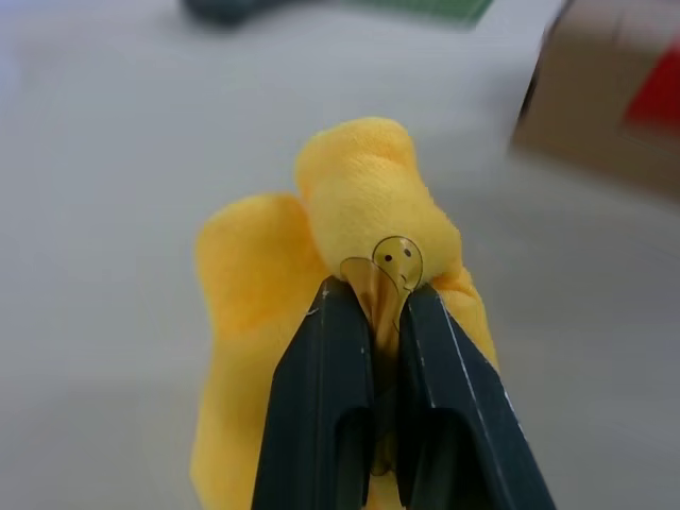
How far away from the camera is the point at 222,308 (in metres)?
0.111

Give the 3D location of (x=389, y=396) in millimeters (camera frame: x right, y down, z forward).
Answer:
(8, 23, 69)

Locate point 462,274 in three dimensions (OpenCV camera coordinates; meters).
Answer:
(0.029, 0.004, 0.098)

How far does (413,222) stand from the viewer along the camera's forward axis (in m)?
0.082

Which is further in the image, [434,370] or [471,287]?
[471,287]

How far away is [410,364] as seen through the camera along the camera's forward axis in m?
0.063

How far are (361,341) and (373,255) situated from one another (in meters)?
0.018

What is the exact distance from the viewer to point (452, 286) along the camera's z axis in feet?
0.301

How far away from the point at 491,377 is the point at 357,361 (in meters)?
0.020

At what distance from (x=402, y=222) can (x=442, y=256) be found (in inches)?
0.48

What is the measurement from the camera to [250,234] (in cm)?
11.2

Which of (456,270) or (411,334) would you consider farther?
(456,270)

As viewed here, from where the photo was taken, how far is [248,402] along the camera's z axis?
9.5 cm

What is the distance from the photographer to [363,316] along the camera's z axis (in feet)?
0.233

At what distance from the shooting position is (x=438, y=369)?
2.42 inches

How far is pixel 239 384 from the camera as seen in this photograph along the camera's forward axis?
3.84 inches

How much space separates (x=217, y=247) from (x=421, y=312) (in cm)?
6.7

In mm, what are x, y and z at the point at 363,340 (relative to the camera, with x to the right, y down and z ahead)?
(4, 13, 65)

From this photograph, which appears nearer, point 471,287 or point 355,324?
point 355,324

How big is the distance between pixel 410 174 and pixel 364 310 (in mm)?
42
